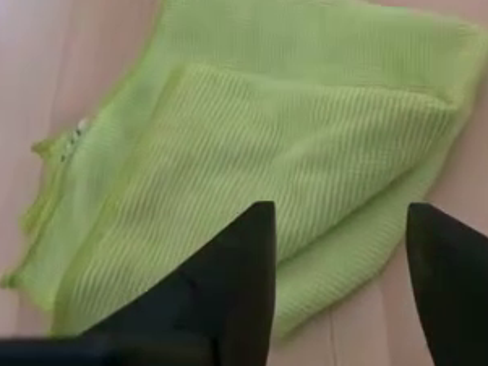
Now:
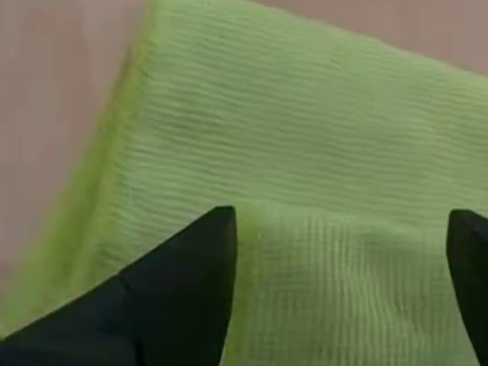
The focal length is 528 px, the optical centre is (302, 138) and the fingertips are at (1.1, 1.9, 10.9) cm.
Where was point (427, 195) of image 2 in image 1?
[306, 64]
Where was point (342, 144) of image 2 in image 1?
[265, 39]
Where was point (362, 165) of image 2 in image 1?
[274, 50]
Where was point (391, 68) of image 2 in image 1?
[310, 5]
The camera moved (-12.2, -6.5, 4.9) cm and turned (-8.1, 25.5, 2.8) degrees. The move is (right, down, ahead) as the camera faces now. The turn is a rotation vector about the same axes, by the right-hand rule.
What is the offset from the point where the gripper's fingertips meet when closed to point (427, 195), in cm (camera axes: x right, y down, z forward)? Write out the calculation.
Same point in image 1: (306, 64)
Lens distortion: small
Corrected for the turn = (306, 64) rotated by (8.1, -25.5, -2.8) degrees = (44, -22)
Disparity in x = 44 - 427 = -383 px
Pixels from centre = 44 - 302 = -258 px
Depth = (focal length · move right - pixels from centre · move ahead) / disparity = (528 · (-12.2) - (-258) · 4.9) / (-383) = (-6441.6 - (-1264.2)) / (-383) = -5177.4 / (-383) = 13.5 cm
Right of the camera = (x - centre x) · depth / focal length = (427 - 302) · 13.5 / 528 = 3.2 cm
Down from the camera = (y - centre y) · depth / focal length = (195 - 138) · 13.5 / 528 = 1.5 cm
From the fingertips = (right, down, depth) - fingertips = (3.2, 1.5, 13.5) - (1.1, 1.9, 10.9) = (2.1, -0.4, 2.6) cm
Between the fingers? no
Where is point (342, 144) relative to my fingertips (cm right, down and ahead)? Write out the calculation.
Same point in image 1: (265, 39)
Lens distortion: small
Corrected for the turn = (265, 39) rotated by (8.1, -25.5, -2.8) degrees = (-13, -55)
Disparity in x = -13 - 342 = -355 px
Pixels from centre = -13 - 302 = -315 px
Depth = (focal length · move right - pixels from centre · move ahead) / disparity = (528 · (-12.2) - (-315) · 4.9) / (-355) = (-6441.6 - (-1543.5)) / (-355) = -4898.1 / (-355) = 13.8 cm
Right of the camera = (x - centre x) · depth / focal length = (342 - 302) · 13.8 / 528 = 1.0 cm
Down from the camera = (y - centre y) · depth / focal length = (144 - 138) · 13.8 / 528 = 0.2 cm
From the fingertips = (right, down, depth) - fingertips = (1.0, 0.2, 13.8) - (1.1, 1.9, 10.9) = (-0.1, -1.7, 2.9) cm
Between the fingers? no
